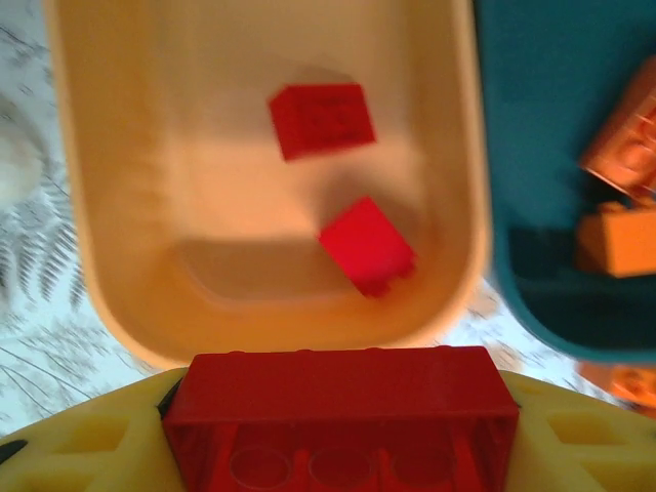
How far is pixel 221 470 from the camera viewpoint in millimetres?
73

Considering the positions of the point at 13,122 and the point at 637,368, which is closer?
the point at 637,368

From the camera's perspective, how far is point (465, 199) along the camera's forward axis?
15.9cm

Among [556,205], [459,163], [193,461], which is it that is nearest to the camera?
[193,461]

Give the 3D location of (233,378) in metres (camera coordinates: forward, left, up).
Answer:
(0.073, 0.018, -0.024)

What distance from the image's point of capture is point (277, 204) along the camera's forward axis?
219 mm

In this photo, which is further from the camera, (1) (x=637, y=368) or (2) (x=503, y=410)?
(1) (x=637, y=368)

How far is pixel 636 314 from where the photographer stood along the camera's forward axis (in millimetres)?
187

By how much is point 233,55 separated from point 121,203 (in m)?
0.100

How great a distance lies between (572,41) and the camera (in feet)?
0.692

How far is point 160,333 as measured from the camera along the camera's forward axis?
0.171m

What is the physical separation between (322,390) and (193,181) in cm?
18.0

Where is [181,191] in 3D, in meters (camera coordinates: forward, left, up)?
(0.221, 0.083, 0.031)

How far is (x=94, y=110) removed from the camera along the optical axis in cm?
17.1

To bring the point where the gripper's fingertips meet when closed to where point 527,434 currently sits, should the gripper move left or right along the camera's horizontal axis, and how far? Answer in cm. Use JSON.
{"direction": "right", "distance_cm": 2.9}

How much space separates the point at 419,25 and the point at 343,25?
43 mm

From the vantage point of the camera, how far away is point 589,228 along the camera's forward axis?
200 millimetres

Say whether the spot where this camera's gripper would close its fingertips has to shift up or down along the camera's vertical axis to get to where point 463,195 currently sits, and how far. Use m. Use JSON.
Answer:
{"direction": "up", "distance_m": 0.055}

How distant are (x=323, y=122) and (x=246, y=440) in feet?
0.518

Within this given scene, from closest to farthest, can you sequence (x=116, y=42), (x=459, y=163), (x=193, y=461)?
(x=193, y=461) < (x=459, y=163) < (x=116, y=42)

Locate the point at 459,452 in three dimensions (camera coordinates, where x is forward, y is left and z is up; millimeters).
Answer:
(71, -23, -37)

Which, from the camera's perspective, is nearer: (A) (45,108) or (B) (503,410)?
(B) (503,410)

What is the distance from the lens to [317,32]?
0.700 ft

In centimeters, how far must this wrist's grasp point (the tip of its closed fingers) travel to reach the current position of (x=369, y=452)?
2.6

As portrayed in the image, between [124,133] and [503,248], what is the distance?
18.0 cm

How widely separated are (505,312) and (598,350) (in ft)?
0.214

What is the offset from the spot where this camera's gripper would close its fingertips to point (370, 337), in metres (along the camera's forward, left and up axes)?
(0.074, -0.015, -0.004)
